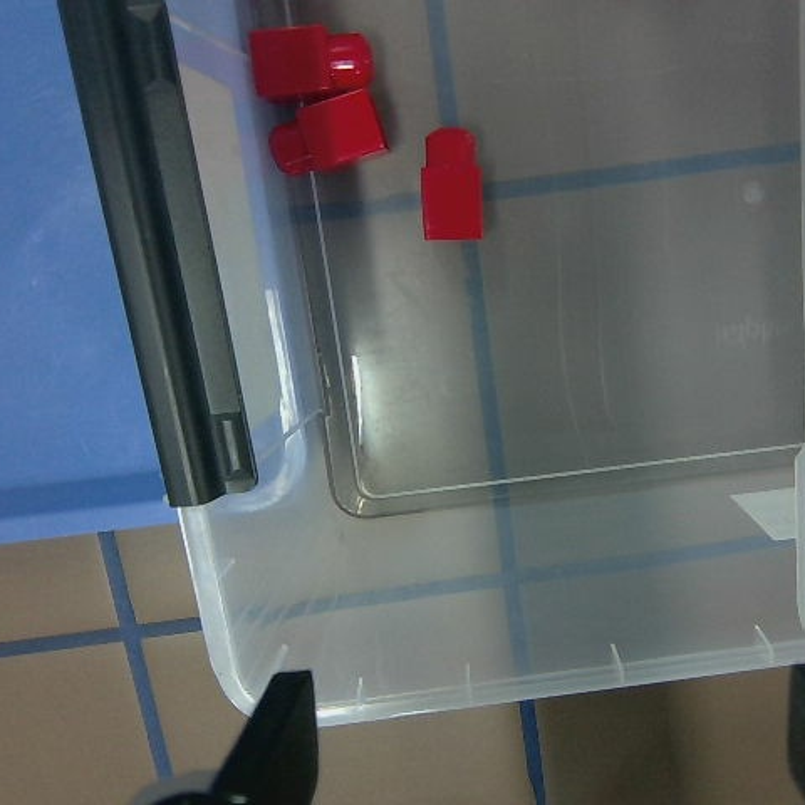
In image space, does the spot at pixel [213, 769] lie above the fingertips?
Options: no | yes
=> no
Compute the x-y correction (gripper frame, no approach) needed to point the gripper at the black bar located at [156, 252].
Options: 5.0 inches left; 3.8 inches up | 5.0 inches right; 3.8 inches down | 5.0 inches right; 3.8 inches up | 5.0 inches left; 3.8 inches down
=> 5.0 inches left; 3.8 inches up
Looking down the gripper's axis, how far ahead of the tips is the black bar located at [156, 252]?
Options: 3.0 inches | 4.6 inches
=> 4.6 inches
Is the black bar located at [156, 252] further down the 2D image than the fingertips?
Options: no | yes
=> no
